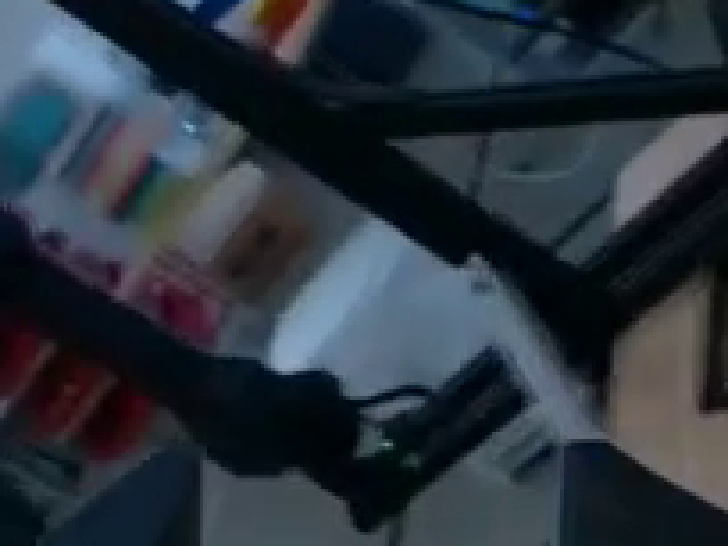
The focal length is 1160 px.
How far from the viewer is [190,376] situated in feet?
2.844

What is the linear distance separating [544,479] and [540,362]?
0.090 metres

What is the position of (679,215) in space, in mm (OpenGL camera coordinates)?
(195, 35, -744)

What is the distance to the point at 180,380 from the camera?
864 mm

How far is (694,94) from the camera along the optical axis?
25.24 inches

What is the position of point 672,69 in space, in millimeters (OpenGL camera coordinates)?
(166, 111, -649)

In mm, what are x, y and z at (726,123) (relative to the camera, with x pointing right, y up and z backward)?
(240, 100, -800)

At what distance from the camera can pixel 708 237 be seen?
0.719 metres

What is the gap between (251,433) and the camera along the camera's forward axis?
870 millimetres

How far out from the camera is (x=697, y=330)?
0.686m

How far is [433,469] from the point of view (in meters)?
0.878

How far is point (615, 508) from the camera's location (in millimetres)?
93

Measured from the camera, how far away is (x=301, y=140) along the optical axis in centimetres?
67.1
